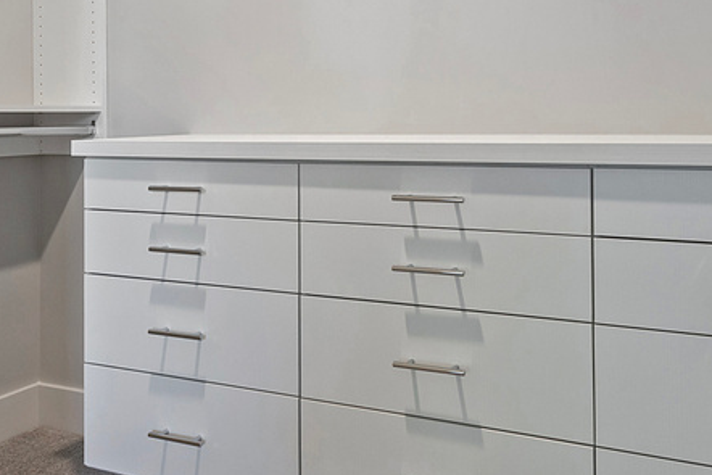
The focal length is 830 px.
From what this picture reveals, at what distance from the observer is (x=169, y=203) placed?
1.95 meters

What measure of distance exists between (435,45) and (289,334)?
822mm

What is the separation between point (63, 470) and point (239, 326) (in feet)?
3.07

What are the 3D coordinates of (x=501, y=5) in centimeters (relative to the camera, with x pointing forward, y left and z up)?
(200, -36, 58)

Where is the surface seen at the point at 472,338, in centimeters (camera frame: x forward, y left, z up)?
(163, -23, -19)

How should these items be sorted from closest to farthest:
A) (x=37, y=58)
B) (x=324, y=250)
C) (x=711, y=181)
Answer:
(x=711, y=181) → (x=324, y=250) → (x=37, y=58)

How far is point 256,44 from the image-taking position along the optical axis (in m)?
2.34

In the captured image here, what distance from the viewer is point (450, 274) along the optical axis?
1639mm

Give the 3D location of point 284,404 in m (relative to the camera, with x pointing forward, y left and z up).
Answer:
(1.85, 0.15, -0.35)

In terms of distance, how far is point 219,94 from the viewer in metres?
2.42

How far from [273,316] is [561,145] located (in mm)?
733

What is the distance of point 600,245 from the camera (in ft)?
4.94

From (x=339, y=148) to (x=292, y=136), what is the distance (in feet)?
1.94

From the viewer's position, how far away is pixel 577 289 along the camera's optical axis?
1531 millimetres

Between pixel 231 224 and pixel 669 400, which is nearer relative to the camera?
pixel 669 400

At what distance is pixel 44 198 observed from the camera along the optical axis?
2785 mm

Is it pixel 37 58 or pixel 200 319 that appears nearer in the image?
pixel 200 319

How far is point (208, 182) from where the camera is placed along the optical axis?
6.20ft

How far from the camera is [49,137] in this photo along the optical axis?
2703 millimetres

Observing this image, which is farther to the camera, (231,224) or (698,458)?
(231,224)

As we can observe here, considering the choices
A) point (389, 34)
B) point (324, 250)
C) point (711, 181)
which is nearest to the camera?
point (711, 181)

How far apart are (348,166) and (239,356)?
0.50 meters

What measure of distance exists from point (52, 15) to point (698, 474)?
2.23 metres
